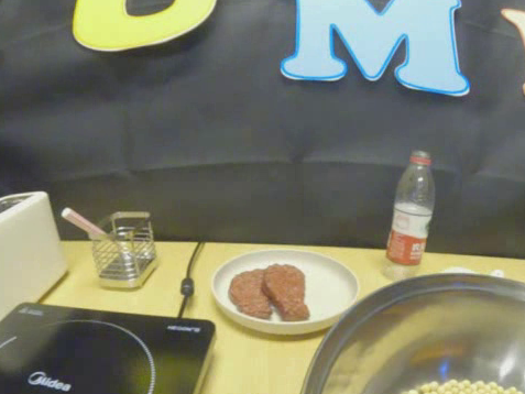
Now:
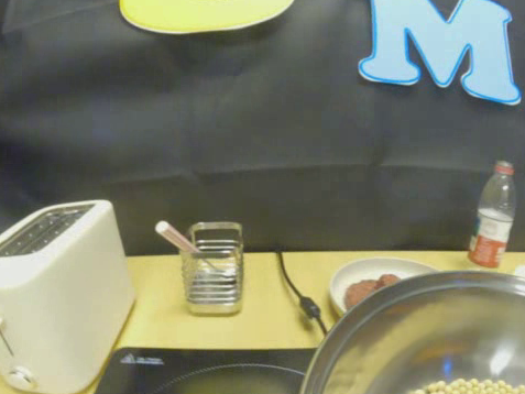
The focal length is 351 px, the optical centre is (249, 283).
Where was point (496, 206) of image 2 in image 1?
[411, 199]
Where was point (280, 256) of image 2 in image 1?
[200, 246]
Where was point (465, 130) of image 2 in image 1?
[400, 124]
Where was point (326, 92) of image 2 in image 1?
[250, 92]
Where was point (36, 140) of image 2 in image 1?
[12, 140]
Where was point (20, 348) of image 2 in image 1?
out of view
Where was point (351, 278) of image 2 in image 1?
[246, 266]
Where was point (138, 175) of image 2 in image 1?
[85, 172]
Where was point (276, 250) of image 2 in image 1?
[200, 240]
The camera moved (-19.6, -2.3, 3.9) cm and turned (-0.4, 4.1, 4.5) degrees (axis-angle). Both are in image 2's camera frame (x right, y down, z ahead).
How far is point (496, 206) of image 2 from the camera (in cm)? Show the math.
Same point in image 1: (411, 199)
Lens distortion: too large to triangulate
Depth by eye ≈ 44.1 cm
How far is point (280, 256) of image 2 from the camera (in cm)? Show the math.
Same point in image 1: (200, 246)
Lens distortion: too large to triangulate
Depth by eye ≈ 59.8 cm
